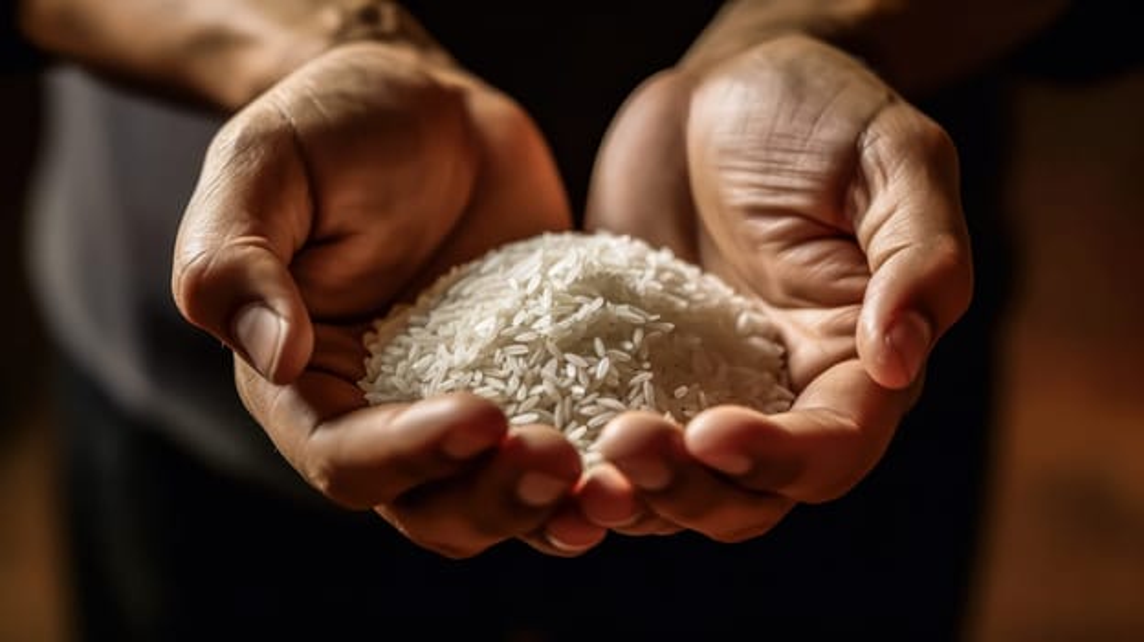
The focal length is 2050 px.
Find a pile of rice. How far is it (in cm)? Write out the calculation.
Position in the image: (580, 336)
Endpoints: (367, 332), (778, 340)
Apparent size = √((778 - 367)² + (340 - 332)²) = 411 px
Physical size ≈ 9.8 cm
Depth = focal length × physical size / apparent size = 2050 × 9.8 / 411 = 48.9 cm
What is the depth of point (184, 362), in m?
0.603
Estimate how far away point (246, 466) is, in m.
0.601
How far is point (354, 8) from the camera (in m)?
0.554
